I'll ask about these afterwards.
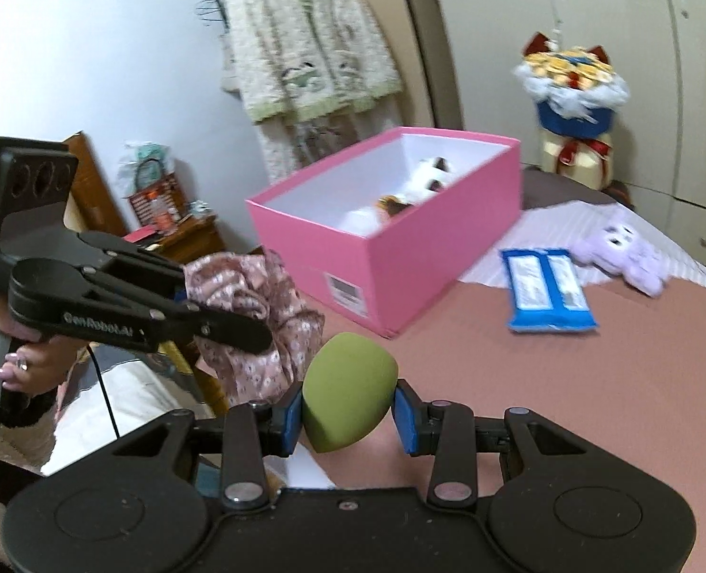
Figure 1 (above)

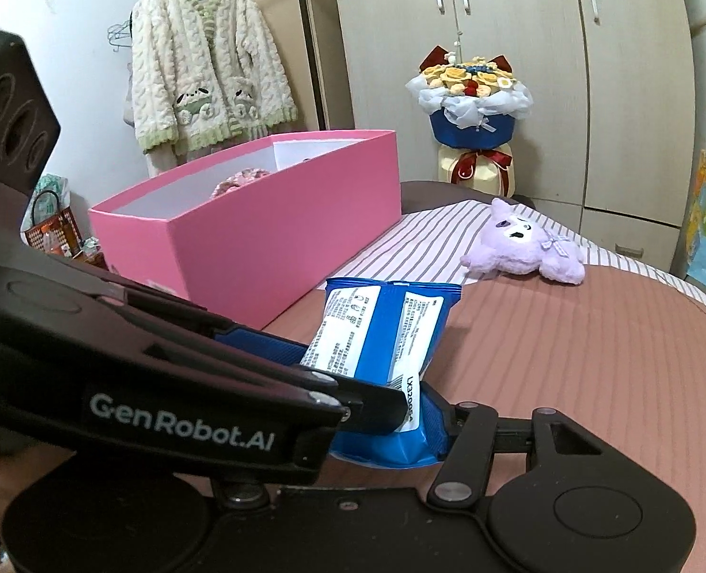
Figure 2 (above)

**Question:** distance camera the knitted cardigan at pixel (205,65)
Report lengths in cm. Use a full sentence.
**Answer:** In this image, the depth of the knitted cardigan at pixel (205,65) is roughly 86.9 cm.

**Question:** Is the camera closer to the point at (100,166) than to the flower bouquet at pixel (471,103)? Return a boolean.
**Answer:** false

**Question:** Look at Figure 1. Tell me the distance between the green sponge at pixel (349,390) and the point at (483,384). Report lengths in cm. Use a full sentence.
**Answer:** A straight line from the green sponge at pixel (349,390) to the point at (483,384) would be 17.6 cm long.

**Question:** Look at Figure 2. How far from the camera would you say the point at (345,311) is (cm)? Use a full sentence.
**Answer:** The point at (345,311) lies at roughly 16.5 cm from the camera.

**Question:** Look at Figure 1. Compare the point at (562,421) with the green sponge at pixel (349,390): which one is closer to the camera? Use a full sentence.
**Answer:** Looking at the point at (562,421) and the green sponge at pixel (349,390), the camera sits closer to the green sponge at pixel (349,390).

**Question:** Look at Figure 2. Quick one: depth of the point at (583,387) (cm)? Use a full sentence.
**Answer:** From the lens, the point at (583,387) is about 18.1 cm away.

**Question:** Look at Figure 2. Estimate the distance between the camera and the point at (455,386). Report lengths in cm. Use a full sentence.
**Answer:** The estimated depth of the point at (455,386) from the camera is 19.9 cm.

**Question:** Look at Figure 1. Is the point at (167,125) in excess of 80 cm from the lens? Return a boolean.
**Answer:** true

